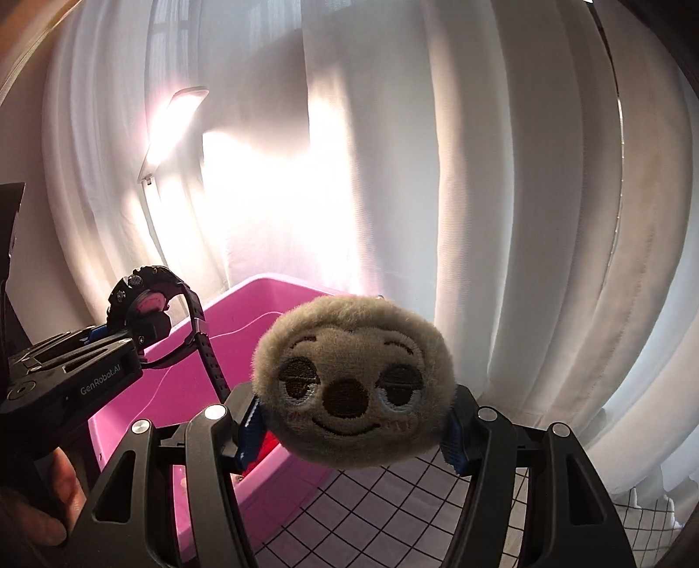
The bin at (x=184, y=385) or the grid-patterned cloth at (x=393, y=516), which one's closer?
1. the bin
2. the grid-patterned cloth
2. the grid-patterned cloth

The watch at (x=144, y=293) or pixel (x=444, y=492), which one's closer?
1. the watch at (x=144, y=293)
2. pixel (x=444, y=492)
1. the watch at (x=144, y=293)

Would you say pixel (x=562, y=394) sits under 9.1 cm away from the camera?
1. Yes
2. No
2. No

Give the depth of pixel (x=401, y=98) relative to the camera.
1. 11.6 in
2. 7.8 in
2. 7.8 in

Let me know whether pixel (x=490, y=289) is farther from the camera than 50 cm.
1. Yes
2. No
2. No

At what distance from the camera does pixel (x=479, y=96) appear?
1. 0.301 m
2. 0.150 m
2. 0.150 m

